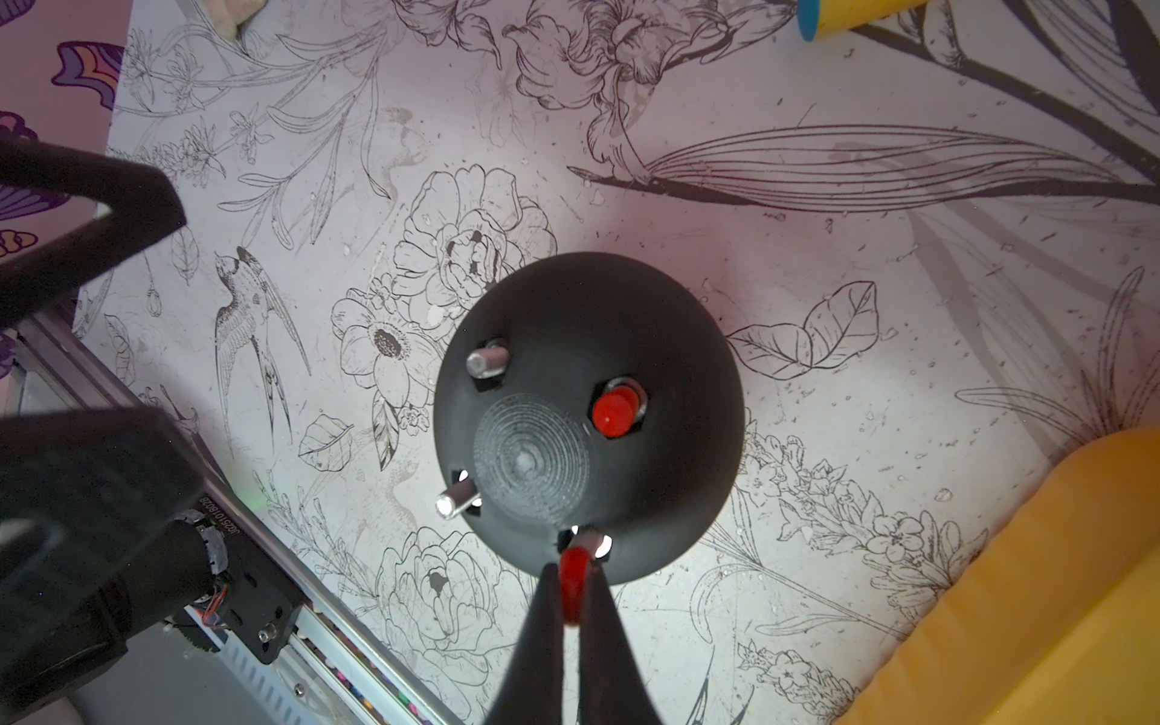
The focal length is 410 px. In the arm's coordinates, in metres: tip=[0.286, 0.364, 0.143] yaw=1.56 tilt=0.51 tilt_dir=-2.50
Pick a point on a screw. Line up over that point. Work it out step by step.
Screw: pixel (589, 540)
Going straight down, the gripper lands at: (590, 554)
Gap right in the image ≈ 0.000 m
Gap up in the image ≈ 0.003 m
Image right, in the arm's axes = (cos(yaw), sin(yaw)) = (cos(1.56), sin(1.56)) = (0.011, 1.000)
Image up, in the arm's axes = (-sin(yaw), cos(yaw)) = (-1.000, 0.011)
Move = gap right × image right + gap up × image up = 0.000 × (0.011, 1.000) + 0.003 × (-1.000, 0.011) = (-0.003, 0.000) m
Goal = tip + move = (0.286, 0.364) + (-0.003, 0.000) = (0.283, 0.364) m
Length of the move = √((-0.003)² + 0.000²) = 0.003 m
Lined up already (within 0.02 m)? 0.003 < 0.02, so yes
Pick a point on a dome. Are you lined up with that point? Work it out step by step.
Dome: pixel (660, 314)
Going straight down, the gripper lands at: (590, 554)
Gap right in the image ≈ 0.014 m
Gap up in the image ≈ 0.060 m
Image right, in the arm's axes = (cos(yaw), sin(yaw)) = (cos(1.56), sin(1.56)) = (0.011, 1.000)
Image up, in the arm's axes = (-sin(yaw), cos(yaw)) = (-1.000, 0.011)
Move = gap right × image right + gap up × image up = 0.014 × (0.011, 1.000) + 0.060 × (-1.000, 0.011) = (-0.060, 0.015) m
Goal = tip + move = (0.286, 0.364) + (-0.060, 0.015) = (0.226, 0.379) m
Length of the move = √((-0.060)² + 0.015²) = 0.062 m
Lined up (within 0.02 m)? 0.062 ≥ 0.02, so no
